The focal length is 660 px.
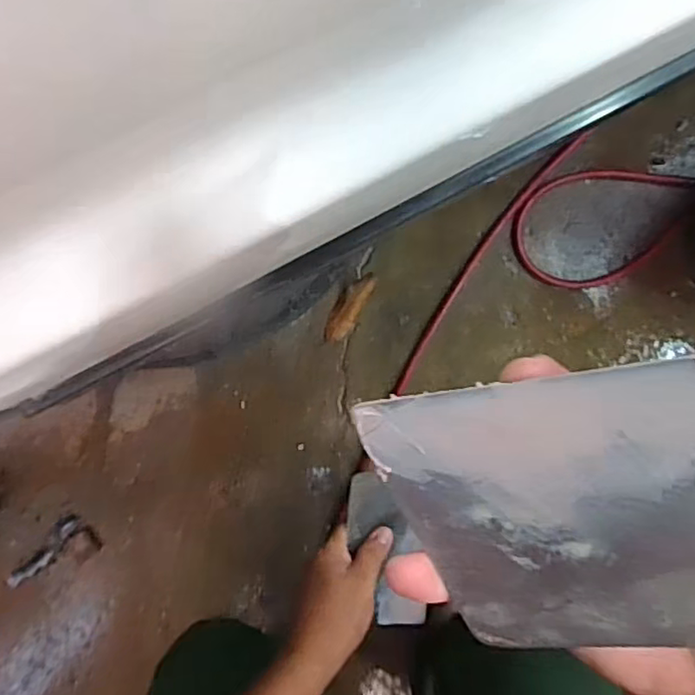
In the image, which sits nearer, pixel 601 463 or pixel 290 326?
pixel 601 463

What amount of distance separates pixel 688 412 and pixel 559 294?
2.693ft

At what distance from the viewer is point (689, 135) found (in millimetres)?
934

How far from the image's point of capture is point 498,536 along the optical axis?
0.211 metres

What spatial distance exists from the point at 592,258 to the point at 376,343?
1.097 ft

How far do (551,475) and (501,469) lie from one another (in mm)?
14

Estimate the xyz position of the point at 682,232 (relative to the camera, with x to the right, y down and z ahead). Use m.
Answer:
(0.457, -0.158, 0.902)

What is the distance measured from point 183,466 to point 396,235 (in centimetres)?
48.0

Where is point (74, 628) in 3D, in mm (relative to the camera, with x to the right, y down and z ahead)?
(-422, 434, 1025)

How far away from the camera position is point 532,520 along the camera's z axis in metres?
0.205

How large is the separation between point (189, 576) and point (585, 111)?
88.3cm

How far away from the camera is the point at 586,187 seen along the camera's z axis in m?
0.935

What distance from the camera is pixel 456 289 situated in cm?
96.3

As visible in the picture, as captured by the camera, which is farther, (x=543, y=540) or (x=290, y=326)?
(x=290, y=326)

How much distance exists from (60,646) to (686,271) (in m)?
1.079

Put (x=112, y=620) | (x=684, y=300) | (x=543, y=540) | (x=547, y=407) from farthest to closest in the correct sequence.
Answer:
(x=112, y=620) → (x=684, y=300) → (x=543, y=540) → (x=547, y=407)

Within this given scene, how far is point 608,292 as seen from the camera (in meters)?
0.944

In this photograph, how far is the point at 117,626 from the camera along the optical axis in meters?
1.019

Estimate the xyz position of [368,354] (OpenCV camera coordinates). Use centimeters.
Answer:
(3.0, 0.9, 97.7)

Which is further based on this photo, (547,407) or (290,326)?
(290,326)

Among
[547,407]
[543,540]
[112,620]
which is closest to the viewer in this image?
[547,407]

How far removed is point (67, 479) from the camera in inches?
39.71

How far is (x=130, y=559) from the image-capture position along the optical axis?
1022mm
